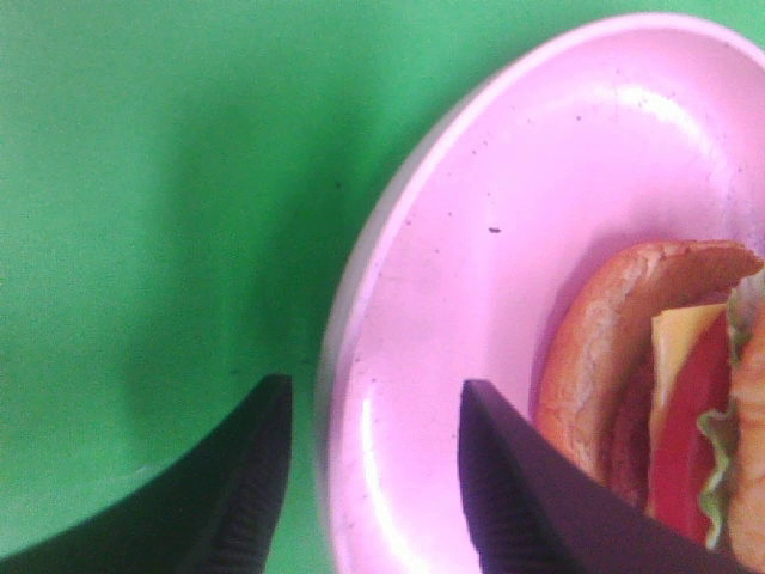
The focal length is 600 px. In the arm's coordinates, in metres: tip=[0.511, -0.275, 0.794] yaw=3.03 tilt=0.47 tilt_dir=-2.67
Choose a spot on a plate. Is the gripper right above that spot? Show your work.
Plate: at (478, 298)
Going straight down, the gripper lands at: (340, 383)
Offset right in the picture ≈ 0.040 m
Offset up in the picture ≈ 0.018 m
Picture right, in the arm's axes = (cos(yaw), sin(yaw)) = (cos(3.03), sin(3.03)) = (-0.994, 0.111)
Picture up, in the arm's axes = (-sin(yaw), cos(yaw)) = (-0.111, -0.994)
Move = offset right × picture right + offset up × picture up = 0.040 × (-0.994, 0.111) + 0.018 × (-0.111, -0.994) = (-0.042, -0.013) m
Goal = tip + move = (0.511, -0.275) + (-0.042, -0.013) = (0.469, -0.288) m
Distance to move = √((-0.042)² + (-0.013)²) = 0.044 m
Lined up (within 0.02 m)? 0.044 ≥ 0.02, so no
